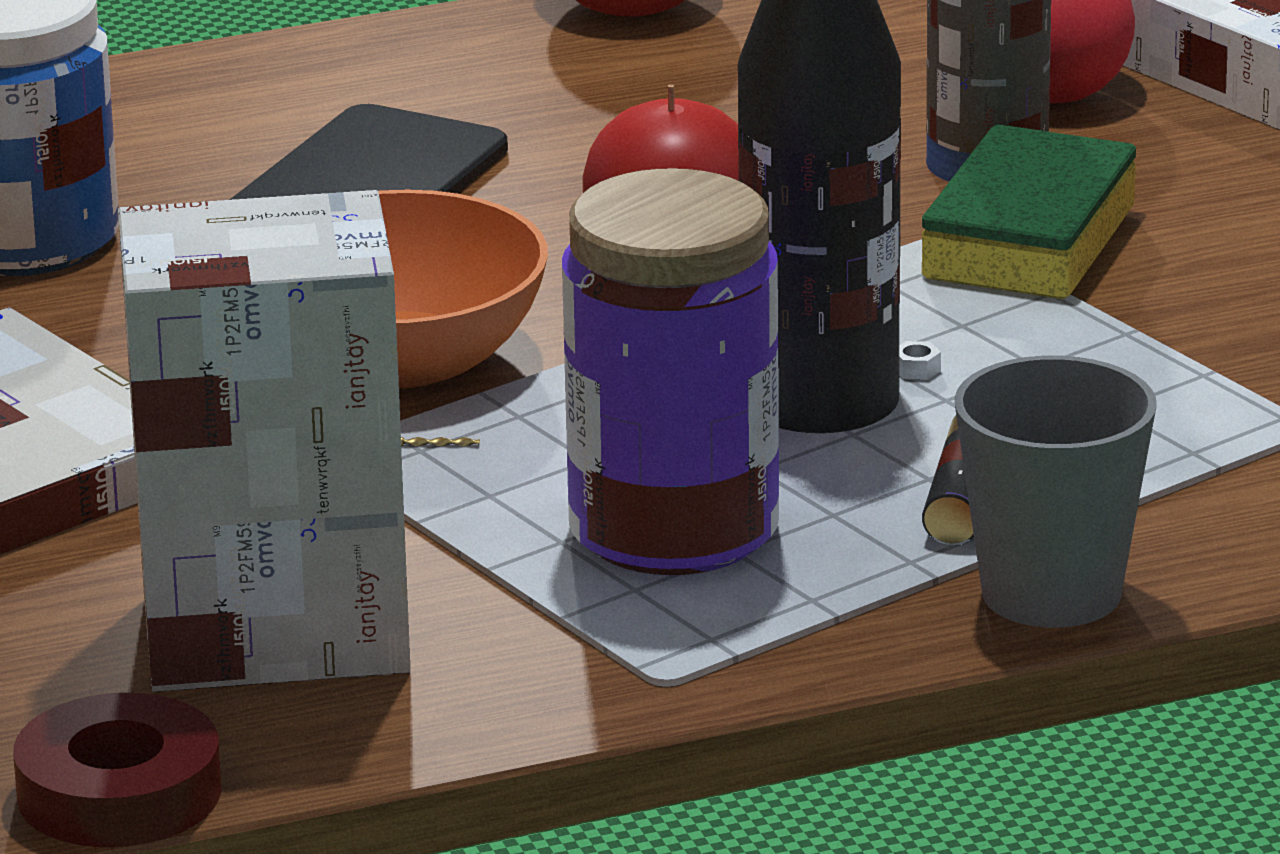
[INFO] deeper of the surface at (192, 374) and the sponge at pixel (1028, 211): the sponge at pixel (1028, 211)
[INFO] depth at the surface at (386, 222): 217 cm
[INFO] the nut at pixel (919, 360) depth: 210 cm
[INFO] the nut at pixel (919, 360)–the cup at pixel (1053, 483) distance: 20 cm
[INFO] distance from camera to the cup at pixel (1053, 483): 190 cm
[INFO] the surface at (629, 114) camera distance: 218 cm
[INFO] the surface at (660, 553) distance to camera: 196 cm
